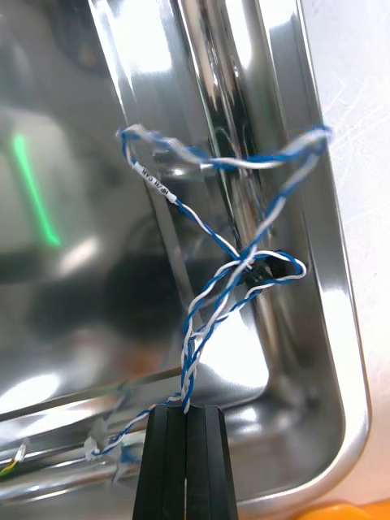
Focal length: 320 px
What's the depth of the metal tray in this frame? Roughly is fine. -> around 13 cm
